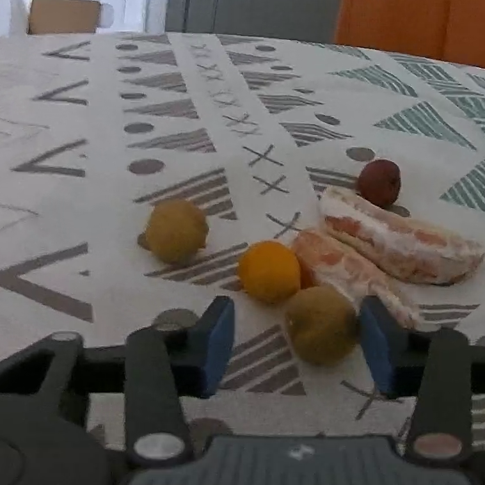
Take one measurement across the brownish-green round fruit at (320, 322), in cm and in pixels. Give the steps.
Actual size ~ 2.9 cm
Edge pixels: (315, 286), (328, 366)
Size in the image = sqrt((328 - 315)**2 + (366 - 286)**2) = 81 px
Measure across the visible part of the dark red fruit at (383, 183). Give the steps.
Actual size ~ 2.4 cm
Edge pixels: (360, 171), (399, 191)
Size in the image = sqrt((399 - 360)**2 + (191 - 171)**2) = 44 px
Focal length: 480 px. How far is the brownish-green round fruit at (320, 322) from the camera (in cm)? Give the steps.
Depth = focal length * actual size / size in the image = 480 * 2.9 / 81 = 17.2 cm
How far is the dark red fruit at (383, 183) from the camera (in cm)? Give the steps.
Depth = focal length * actual size / size in the image = 480 * 2.4 / 44 = 26.2 cm
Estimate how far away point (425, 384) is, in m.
0.078
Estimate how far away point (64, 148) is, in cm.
23.9
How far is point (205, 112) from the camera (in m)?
0.299
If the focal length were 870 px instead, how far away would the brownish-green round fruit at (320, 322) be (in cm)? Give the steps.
Depth = focal length * actual size / size in the image = 870 * 2.9 / 81 = 31.1 cm
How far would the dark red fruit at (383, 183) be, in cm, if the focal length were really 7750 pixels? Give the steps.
Depth = focal length * actual size / size in the image = 7750 * 2.4 / 44 = 422.7 cm
